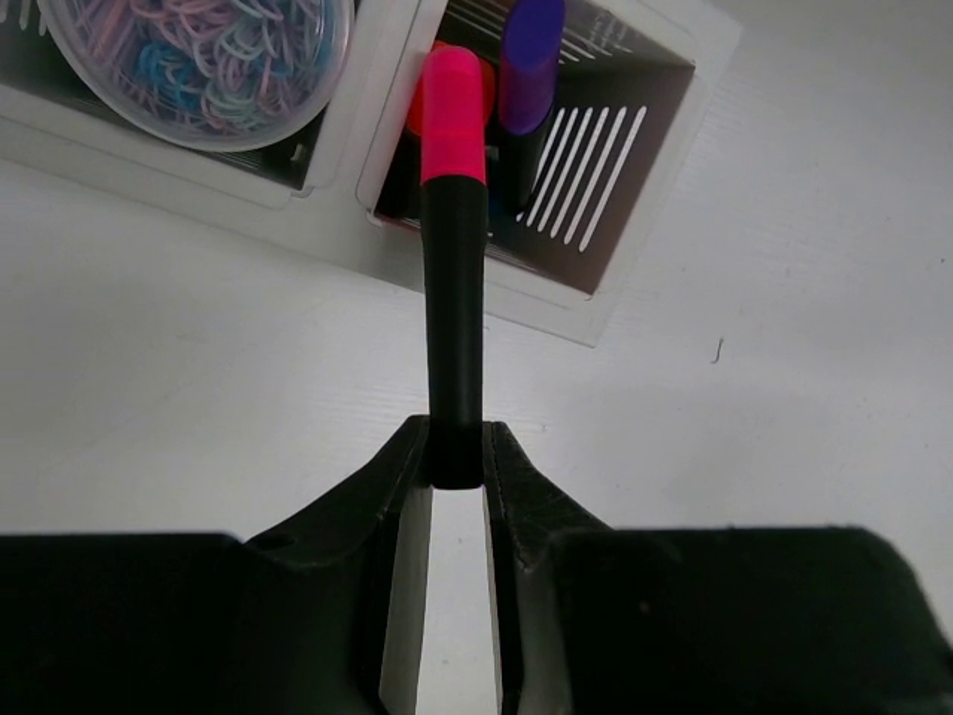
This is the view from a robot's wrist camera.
Query: Work out how long the marker @ [454, 219] is.
Result: 10.6 centimeters.
Query: Teleop here, how wide is the red cap @ [451, 140] so I can set the jaws?
Result: 1.4 centimeters or so.
Query: the marker @ [454, 219] how wide
Result: 1.4 centimeters wide.
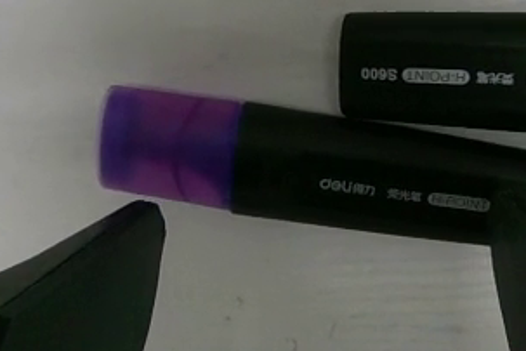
Query: Teleop here, how wide is the purple cap so I can set the jaws?
Result: 3.2 centimeters or so.
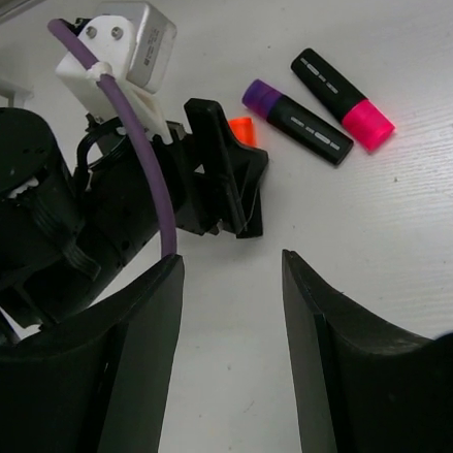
Query: Teleop here, how wide is the purple-capped highlighter @ [312, 132] so I can set the jaws?
Result: 2.6 centimeters or so.
